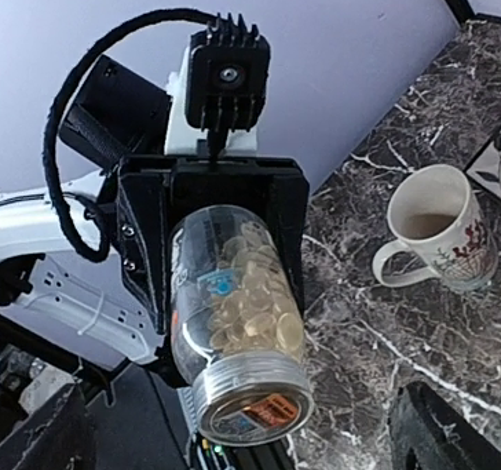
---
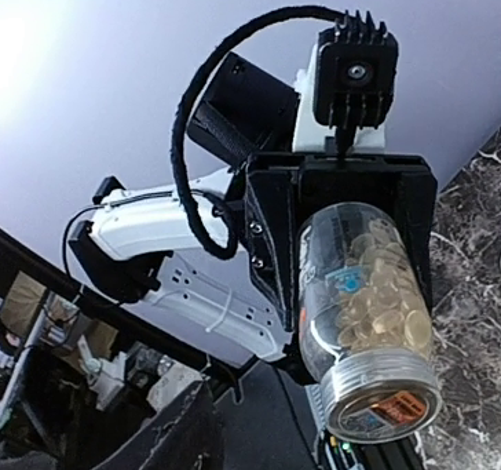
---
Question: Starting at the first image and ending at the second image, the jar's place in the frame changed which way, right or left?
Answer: right

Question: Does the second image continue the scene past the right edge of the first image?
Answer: no

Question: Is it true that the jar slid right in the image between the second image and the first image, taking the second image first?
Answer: no

